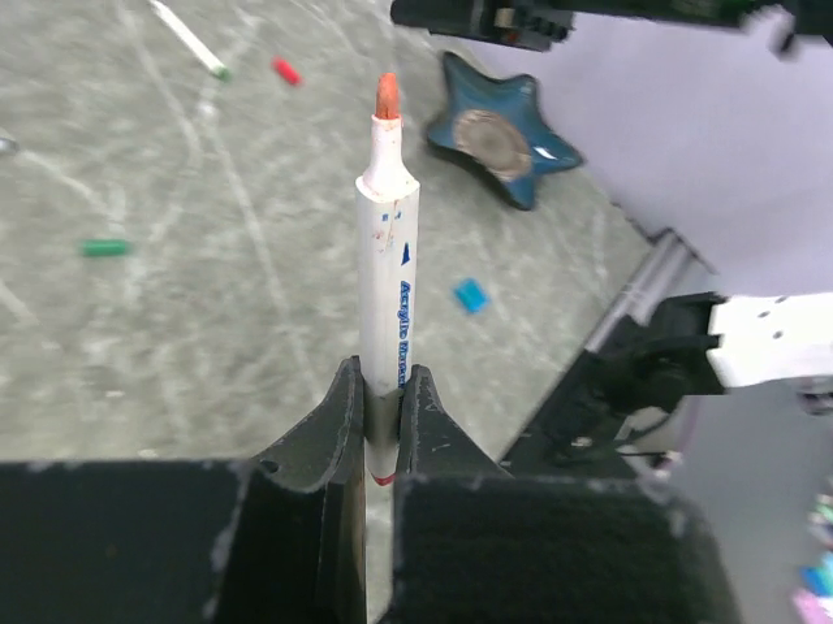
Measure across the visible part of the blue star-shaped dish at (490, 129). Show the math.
Real span: about 17.1 cm
Edges: (447, 88), (564, 170)
Apparent span = sqrt((564 - 447)^2 + (170 - 88)^2) = 143 px
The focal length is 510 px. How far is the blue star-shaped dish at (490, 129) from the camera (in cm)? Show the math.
Distance from the camera = focal length * real span / apparent span = 510 * 17.1 / 143 = 61.0 cm
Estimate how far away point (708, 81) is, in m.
0.58
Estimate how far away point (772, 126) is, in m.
0.57
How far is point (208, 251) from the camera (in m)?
0.43
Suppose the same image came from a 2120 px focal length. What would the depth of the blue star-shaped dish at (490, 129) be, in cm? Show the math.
Distance from the camera = focal length * real span / apparent span = 2120 * 17.1 / 143 = 253.5 cm
